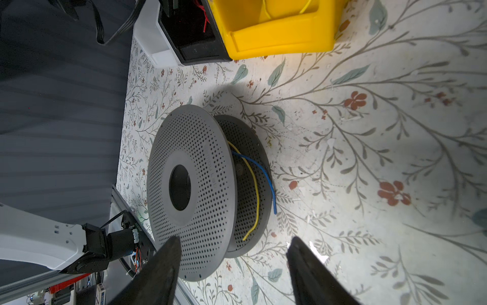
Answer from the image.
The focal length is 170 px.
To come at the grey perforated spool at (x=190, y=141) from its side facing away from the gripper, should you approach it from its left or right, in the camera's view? left
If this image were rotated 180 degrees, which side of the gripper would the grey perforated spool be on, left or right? right
